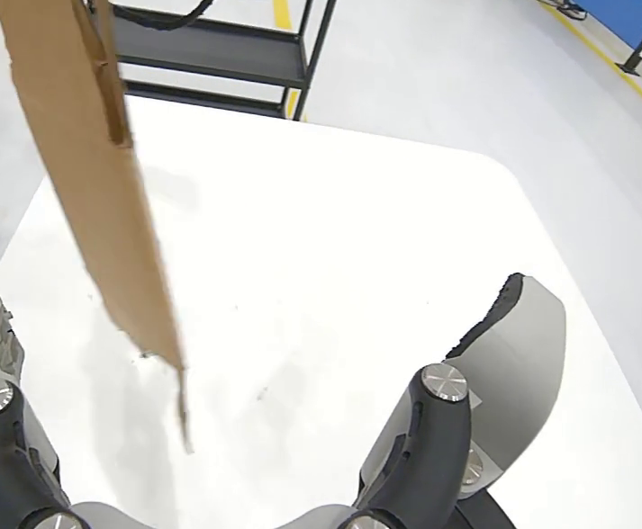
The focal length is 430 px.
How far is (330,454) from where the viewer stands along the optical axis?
324 millimetres

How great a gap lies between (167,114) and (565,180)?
2081mm

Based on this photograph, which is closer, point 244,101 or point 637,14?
point 244,101

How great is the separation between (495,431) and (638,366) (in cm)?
177.0

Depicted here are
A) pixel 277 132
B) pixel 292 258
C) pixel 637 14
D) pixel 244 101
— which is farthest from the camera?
pixel 637 14

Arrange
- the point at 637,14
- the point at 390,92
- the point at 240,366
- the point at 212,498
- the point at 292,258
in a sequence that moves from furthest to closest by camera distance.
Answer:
the point at 637,14
the point at 390,92
the point at 292,258
the point at 240,366
the point at 212,498

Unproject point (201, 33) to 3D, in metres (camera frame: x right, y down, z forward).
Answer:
(-0.381, -0.713, 1.271)

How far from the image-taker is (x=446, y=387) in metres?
0.085

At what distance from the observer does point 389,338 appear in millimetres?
406

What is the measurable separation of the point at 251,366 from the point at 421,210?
0.292 m

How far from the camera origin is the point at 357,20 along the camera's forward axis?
2744mm

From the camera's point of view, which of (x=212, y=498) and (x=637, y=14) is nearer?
(x=212, y=498)

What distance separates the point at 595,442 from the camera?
406 millimetres

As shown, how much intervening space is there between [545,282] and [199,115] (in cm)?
44.8

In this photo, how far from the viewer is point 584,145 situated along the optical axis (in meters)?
2.396

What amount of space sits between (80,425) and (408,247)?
0.356 m

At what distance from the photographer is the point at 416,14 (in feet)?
9.871

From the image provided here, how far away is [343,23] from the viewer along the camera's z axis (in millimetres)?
2654

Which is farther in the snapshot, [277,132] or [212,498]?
[277,132]

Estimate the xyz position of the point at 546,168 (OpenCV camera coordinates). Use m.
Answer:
(1.004, -0.431, 2.156)

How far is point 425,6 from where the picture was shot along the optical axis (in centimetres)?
314.5

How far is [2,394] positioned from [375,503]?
70mm

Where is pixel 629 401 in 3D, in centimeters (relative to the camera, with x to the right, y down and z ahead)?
(28.2, 12.8, 44.5)
